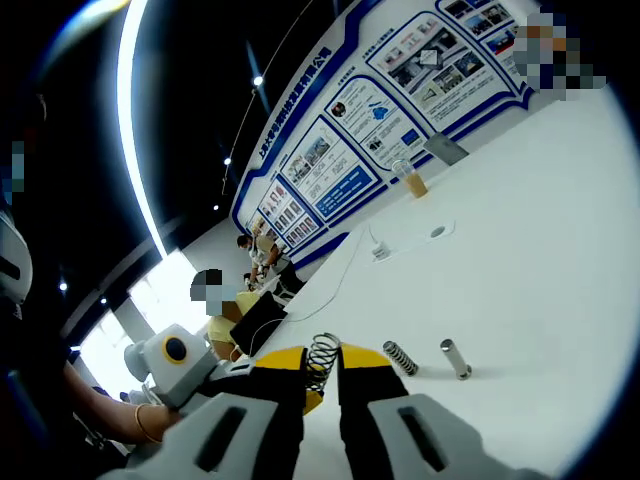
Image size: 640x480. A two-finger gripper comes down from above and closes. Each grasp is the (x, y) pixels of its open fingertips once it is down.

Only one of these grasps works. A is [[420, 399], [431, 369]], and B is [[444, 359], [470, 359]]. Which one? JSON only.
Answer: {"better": "B", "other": "misses"}

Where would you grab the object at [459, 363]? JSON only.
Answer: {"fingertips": [[431, 369], [484, 349]]}

